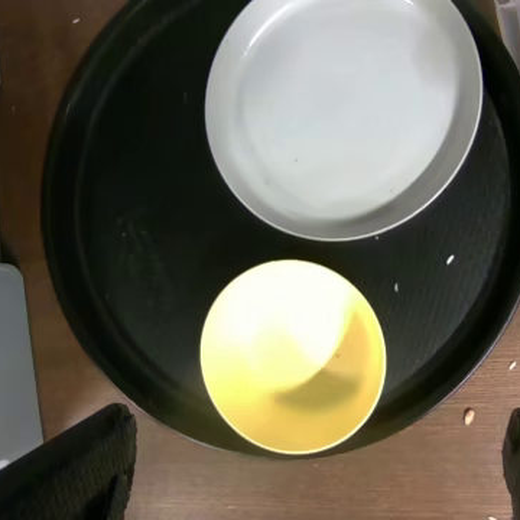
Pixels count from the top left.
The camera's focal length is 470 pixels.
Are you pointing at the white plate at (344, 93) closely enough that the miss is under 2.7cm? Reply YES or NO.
NO
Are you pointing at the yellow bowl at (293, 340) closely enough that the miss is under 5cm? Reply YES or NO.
NO
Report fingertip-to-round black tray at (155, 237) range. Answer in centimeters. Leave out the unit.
30.0
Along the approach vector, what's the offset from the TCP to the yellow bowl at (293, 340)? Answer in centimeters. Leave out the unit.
20.2
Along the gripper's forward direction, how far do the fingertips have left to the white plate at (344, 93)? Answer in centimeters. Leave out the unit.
27.2
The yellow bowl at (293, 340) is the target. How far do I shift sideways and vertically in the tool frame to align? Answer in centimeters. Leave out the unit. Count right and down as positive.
(-1.7, 11.6)
